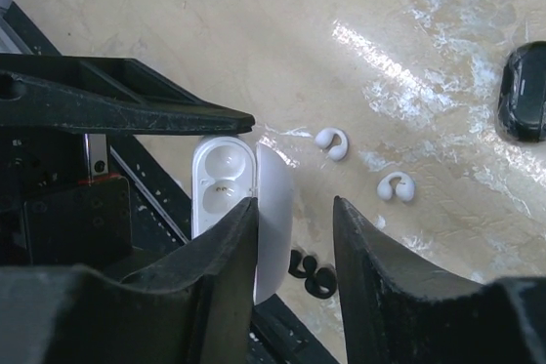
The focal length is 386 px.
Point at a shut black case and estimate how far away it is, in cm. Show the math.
Position in the image: (533, 91)
Opposite edges: (528, 141), (541, 41)
Size in the image = sqrt((541 - 528)**2 + (141 - 41)**2) = 101 px
True size ~ 6.5 cm
Distance from the camera = focal length * true size / size in the image = 386 * 6.5 / 101 = 24.8 cm
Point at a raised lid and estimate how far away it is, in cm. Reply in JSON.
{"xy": [274, 231], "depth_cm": 13.9}
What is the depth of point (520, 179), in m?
0.26
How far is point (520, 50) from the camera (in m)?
0.25
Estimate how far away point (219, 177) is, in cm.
14.4
